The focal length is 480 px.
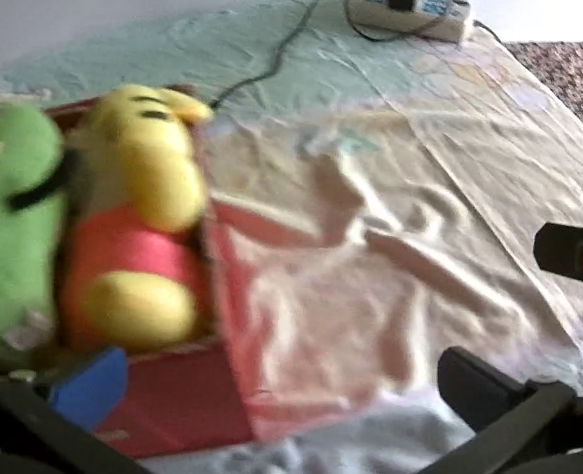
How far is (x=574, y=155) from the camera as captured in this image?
1.424 ft

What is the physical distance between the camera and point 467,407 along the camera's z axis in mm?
113

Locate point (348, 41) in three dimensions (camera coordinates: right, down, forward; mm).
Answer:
(72, -247, 574)

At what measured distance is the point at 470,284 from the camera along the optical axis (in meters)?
0.341

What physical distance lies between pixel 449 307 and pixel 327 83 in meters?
0.292

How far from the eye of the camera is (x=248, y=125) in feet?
1.528

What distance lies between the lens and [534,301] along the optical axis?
12.90 inches

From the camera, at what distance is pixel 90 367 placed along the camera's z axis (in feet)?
0.367

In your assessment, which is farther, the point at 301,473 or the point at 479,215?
the point at 479,215

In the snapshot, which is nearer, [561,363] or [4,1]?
[561,363]

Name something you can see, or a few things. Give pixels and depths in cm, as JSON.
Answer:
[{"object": "white power strip", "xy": [416, 17], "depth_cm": 56.5}, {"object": "red box", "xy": [166, 403], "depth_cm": 20.5}, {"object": "wrinkled sheet", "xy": [400, 202], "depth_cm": 39.5}, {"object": "red shirt", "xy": [135, 250], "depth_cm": 20.8}]

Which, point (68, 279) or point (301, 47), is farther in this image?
point (301, 47)

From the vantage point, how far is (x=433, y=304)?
331mm

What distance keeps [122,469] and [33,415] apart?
25mm

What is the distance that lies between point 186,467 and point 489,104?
456 millimetres

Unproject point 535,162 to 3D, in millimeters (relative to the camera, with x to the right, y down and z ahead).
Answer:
(238, -72, 426)

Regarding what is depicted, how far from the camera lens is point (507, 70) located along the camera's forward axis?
0.538 meters

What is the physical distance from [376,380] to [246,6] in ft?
1.862
